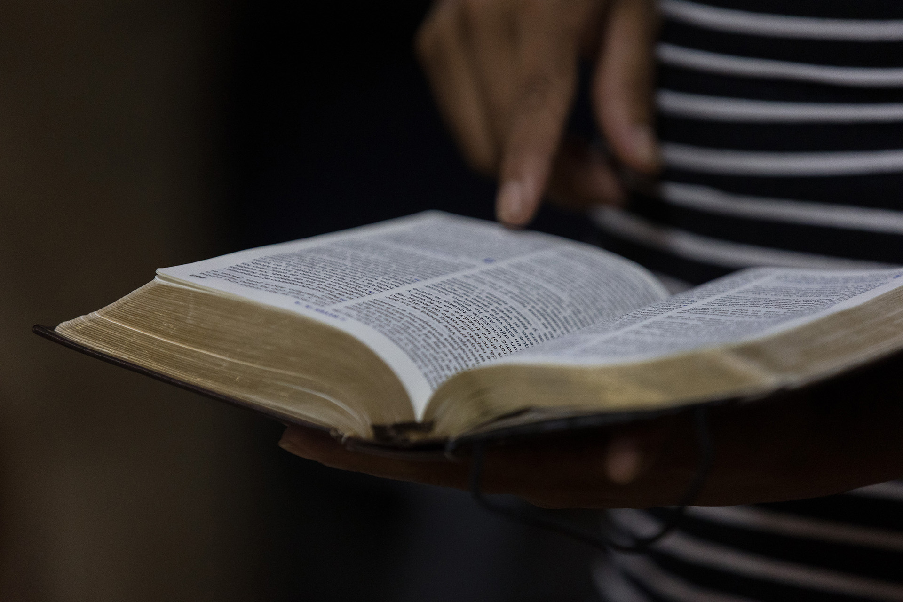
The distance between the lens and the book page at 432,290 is 29.8 cm.
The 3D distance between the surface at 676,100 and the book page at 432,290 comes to 17.7 cm.
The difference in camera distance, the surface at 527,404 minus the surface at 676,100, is -17.8 cm.
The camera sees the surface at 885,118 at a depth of 34.2 cm.
